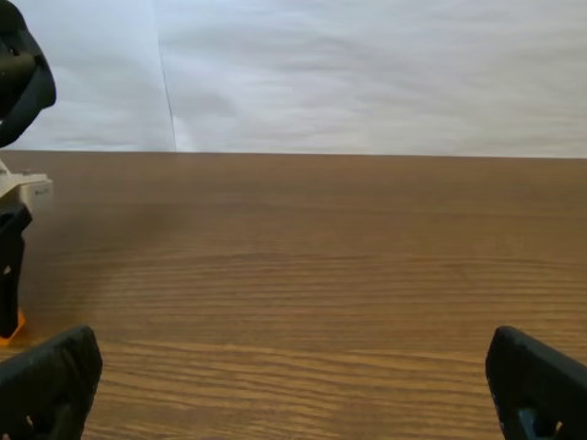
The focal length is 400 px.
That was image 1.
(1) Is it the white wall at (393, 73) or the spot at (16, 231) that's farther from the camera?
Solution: The white wall at (393, 73)
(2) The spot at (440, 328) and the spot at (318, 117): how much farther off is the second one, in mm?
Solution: 276 mm
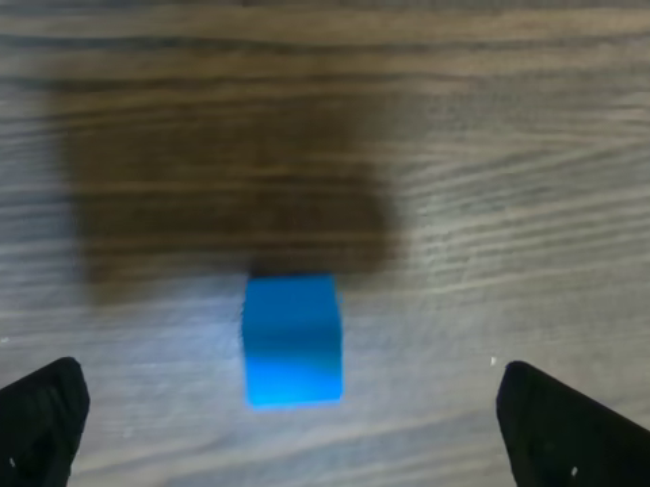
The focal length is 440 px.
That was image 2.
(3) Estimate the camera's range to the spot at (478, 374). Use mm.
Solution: 154 mm
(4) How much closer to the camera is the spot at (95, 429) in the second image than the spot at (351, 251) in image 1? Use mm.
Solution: 275 mm
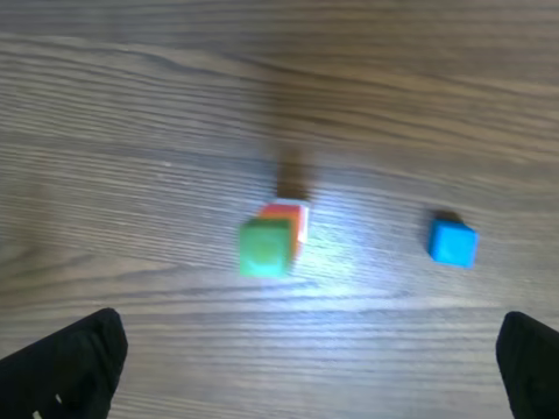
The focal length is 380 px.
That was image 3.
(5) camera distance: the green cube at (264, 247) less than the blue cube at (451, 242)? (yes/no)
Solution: Yes
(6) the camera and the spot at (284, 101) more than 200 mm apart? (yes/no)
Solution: Yes
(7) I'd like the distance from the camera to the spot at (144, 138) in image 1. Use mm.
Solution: 646 mm
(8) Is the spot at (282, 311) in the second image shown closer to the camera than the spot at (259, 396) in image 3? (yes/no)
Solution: Yes
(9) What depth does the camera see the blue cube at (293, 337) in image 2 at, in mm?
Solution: 111 mm
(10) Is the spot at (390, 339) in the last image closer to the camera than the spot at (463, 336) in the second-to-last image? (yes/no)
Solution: No
